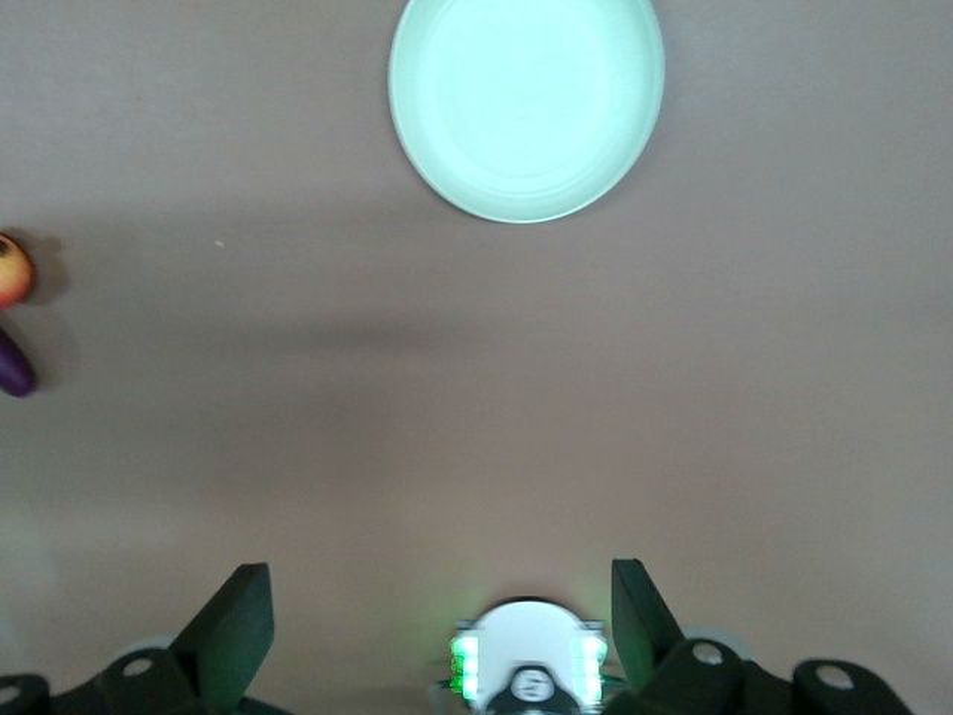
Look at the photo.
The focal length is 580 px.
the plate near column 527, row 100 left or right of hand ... Right.
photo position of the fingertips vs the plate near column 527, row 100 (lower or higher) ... Lower.
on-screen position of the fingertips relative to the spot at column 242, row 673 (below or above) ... Above.
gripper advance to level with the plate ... 0.363 metres.
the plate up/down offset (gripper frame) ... Up: 0.244 metres.
